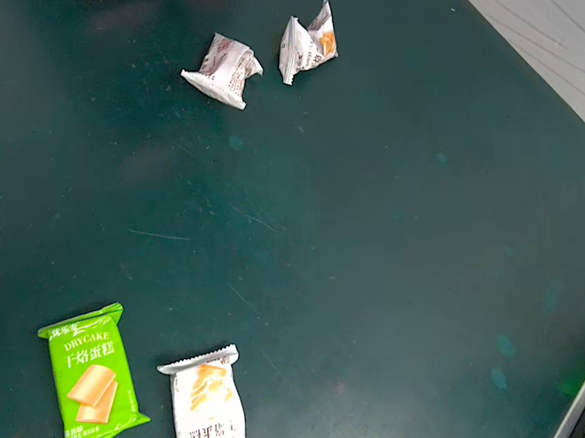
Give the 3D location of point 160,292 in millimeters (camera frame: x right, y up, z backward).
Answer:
(-95, -48, -321)

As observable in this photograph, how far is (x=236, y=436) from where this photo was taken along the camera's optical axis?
29.3 cm

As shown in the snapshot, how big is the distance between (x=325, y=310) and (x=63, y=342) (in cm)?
18.9

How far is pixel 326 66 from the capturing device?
462 millimetres

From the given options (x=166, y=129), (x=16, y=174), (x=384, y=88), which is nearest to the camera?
(x=16, y=174)

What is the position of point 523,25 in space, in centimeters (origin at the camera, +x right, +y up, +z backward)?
(27.2, 21.7, -59.6)

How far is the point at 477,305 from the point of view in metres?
0.420

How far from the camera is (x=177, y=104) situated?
1.260 ft

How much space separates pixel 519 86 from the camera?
0.555 metres

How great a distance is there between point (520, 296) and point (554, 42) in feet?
1.021

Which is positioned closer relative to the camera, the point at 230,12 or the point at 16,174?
the point at 16,174

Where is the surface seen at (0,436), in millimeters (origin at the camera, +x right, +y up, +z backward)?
(-172, -120, -255)

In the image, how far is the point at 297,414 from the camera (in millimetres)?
327

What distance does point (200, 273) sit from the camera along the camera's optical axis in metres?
0.338

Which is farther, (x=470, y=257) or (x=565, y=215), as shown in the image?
(x=565, y=215)

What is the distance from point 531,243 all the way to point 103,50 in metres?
0.422

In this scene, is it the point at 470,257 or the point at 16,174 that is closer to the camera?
the point at 16,174

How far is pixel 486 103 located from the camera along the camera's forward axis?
20.59 inches

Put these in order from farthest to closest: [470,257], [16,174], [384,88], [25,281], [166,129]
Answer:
[384,88] > [470,257] > [166,129] > [16,174] > [25,281]

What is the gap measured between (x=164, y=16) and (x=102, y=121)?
121mm

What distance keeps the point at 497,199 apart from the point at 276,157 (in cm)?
22.5

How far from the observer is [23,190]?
0.310 m

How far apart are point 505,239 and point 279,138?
0.231m
